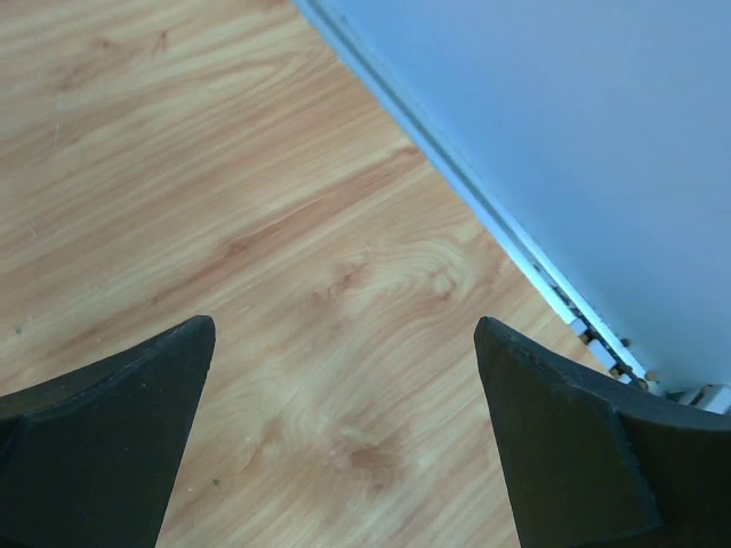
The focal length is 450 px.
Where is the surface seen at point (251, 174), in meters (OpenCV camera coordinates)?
(-0.073, -0.064, 0.294)

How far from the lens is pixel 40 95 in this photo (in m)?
0.29

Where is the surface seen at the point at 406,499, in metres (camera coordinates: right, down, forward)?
(0.024, 0.125, 0.241)

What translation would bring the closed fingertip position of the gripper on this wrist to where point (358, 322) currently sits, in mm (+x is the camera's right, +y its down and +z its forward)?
(4, 12, 121)

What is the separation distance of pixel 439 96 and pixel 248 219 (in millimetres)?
192

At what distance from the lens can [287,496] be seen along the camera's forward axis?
0.23 metres

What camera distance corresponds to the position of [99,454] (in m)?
0.09

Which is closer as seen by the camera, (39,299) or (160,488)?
(160,488)

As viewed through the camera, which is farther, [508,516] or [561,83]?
[561,83]

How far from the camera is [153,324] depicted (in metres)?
0.25

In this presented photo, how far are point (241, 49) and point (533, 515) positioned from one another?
1.119 feet

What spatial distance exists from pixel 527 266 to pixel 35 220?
0.34 meters

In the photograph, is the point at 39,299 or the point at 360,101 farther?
the point at 360,101

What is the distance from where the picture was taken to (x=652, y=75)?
225mm

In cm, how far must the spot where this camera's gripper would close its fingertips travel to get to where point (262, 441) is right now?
12.6

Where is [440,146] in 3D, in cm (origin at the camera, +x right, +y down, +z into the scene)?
(6.6, -10.5, 37.5)

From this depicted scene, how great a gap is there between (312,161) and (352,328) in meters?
0.12

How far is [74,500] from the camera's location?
7.9 cm

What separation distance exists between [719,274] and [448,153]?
20.6 cm

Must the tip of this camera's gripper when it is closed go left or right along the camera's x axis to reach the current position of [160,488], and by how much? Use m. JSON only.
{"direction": "left", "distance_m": 0.045}

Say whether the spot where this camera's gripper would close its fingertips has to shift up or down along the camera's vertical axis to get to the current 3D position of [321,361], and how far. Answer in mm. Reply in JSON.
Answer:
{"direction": "down", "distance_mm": 33}

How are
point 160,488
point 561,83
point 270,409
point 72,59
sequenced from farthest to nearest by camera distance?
point 72,59, point 561,83, point 270,409, point 160,488

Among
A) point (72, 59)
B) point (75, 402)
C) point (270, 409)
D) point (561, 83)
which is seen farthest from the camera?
point (72, 59)

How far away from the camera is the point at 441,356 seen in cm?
27.2

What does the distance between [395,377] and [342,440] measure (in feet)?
0.15

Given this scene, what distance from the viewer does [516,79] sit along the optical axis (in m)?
0.29

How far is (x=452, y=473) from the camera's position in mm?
250
